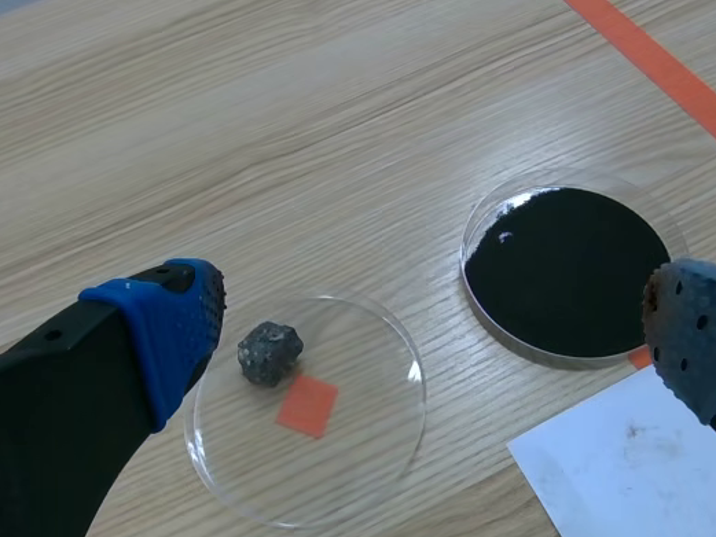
How far away does the stone dish near (370, 458) sit from the point where this was shot in centimetres? Leave out the unit. -> 19.2
In this picture, how far from the camera is the spot at pixel (353, 85) in centimetres? Leave out the unit. -> 29.1
I'm trying to figure out if the spot at pixel (333, 383) or the spot at pixel (165, 317) is closer to the camera. Which? -> spot at pixel (165, 317)
